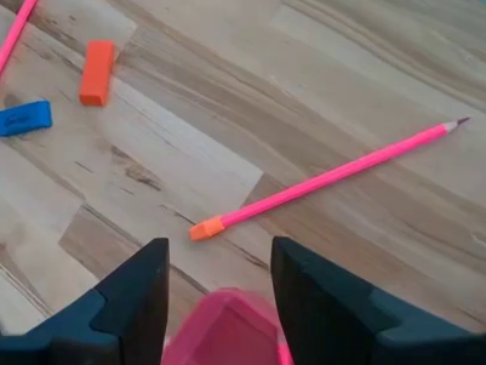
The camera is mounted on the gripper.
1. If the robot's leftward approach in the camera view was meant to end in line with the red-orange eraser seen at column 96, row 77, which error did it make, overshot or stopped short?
stopped short
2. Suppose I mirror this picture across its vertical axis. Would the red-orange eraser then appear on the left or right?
right
